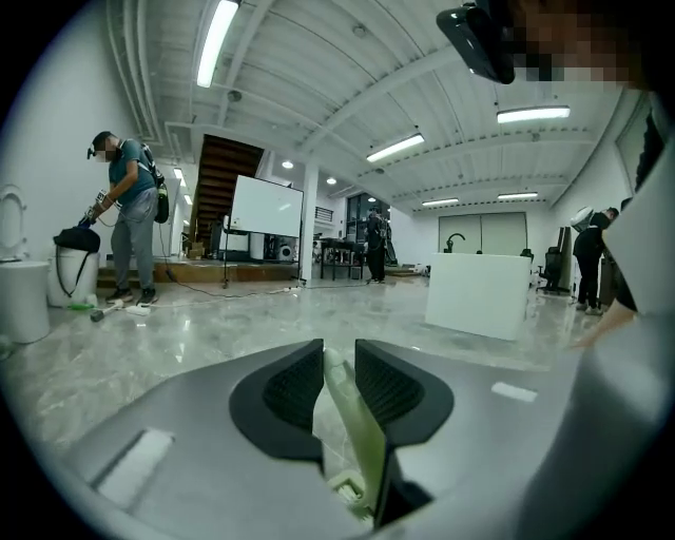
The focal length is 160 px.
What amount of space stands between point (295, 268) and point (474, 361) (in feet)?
9.632

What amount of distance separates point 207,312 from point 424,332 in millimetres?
1609

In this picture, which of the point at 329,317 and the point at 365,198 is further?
the point at 365,198

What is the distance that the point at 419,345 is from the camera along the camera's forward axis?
0.793 metres

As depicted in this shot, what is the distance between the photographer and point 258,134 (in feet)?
7.477

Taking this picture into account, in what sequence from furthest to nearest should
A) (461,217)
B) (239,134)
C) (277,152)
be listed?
(461,217) → (277,152) → (239,134)

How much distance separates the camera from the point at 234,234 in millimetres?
3030

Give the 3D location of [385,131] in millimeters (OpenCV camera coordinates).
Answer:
(832, -2454, 2347)

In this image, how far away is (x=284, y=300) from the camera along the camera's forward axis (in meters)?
1.600

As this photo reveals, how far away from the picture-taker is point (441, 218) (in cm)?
542.9

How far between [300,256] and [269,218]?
89.1cm

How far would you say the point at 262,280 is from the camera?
8.629 ft

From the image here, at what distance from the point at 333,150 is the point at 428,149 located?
204.1 cm

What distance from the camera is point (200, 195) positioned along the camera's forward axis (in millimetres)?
2995

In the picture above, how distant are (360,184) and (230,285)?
399.9 cm

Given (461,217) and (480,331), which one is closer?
(480,331)

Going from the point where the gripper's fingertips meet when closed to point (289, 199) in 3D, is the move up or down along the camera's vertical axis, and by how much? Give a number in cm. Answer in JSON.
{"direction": "up", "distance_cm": 118.9}

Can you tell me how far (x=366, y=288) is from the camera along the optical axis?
2.612 m

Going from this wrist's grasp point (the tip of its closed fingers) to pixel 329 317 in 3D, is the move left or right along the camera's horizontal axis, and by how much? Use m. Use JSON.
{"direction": "left", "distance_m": 0.091}

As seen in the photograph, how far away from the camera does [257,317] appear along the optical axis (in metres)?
1.062

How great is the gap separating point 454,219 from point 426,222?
1.057 meters

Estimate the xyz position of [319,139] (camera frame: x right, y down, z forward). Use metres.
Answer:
(-0.398, -2.359, 2.525)

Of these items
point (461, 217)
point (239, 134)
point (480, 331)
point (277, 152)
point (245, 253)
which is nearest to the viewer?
point (480, 331)

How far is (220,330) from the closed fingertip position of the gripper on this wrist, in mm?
1051

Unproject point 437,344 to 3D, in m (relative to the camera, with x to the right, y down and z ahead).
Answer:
(0.573, 0.473, 0.795)

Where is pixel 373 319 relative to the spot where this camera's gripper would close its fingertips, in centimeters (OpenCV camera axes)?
(26.3, 38.5, 111.1)

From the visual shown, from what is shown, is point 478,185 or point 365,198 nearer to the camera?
point 478,185
